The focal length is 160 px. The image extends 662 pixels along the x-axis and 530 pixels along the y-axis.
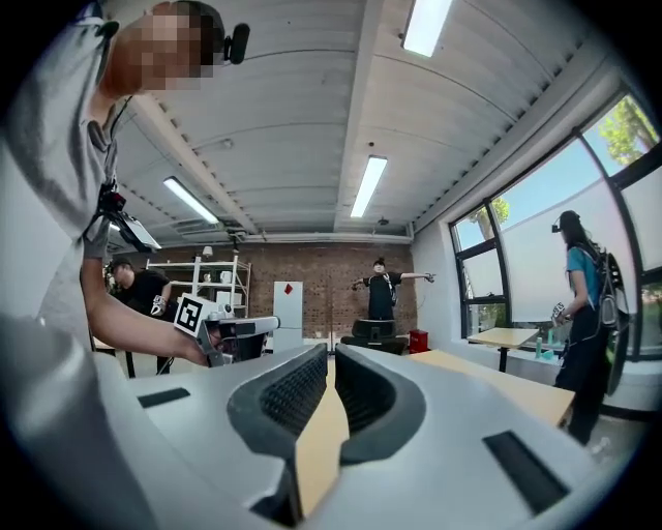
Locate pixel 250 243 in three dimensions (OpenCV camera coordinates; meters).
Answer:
(-1.934, -0.590, 3.541)

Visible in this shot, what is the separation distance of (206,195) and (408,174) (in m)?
3.293

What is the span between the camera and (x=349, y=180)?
2.161 meters

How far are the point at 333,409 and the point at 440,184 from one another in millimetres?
3009

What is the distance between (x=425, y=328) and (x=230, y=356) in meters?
3.707

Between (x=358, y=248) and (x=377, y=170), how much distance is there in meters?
2.231

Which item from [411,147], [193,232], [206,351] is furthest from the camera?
[193,232]

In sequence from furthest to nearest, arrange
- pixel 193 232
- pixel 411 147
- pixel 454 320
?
pixel 193 232 → pixel 454 320 → pixel 411 147

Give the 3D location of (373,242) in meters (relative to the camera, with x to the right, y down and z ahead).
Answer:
(1.026, -0.596, 3.582)

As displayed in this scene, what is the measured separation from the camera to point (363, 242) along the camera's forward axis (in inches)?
144.70

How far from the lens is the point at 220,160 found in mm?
1590

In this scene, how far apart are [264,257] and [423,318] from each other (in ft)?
12.685

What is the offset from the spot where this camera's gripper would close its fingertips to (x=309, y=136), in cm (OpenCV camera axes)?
(-22.0, -150.9, 131.2)

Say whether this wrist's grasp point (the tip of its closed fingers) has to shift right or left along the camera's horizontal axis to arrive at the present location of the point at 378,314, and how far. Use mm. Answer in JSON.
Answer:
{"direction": "right", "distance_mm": 715}

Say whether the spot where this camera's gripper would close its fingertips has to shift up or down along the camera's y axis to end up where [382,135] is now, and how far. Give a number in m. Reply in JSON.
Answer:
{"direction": "up", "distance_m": 1.518}

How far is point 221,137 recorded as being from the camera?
4.124 ft

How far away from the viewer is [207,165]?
1.596m

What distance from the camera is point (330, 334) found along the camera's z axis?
319.1 cm

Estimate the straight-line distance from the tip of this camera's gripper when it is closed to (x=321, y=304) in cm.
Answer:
333.3

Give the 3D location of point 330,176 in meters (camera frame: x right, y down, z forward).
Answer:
(0.001, -1.320, 2.065)

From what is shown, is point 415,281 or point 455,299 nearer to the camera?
point 455,299

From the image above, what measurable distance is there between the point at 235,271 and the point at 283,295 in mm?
1065

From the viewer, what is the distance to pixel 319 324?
326.2 centimetres

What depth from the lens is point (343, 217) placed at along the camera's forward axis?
3.196 meters

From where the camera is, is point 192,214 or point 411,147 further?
point 192,214

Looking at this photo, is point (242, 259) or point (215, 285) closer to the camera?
point (215, 285)

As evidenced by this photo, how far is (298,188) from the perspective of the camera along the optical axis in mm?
2322
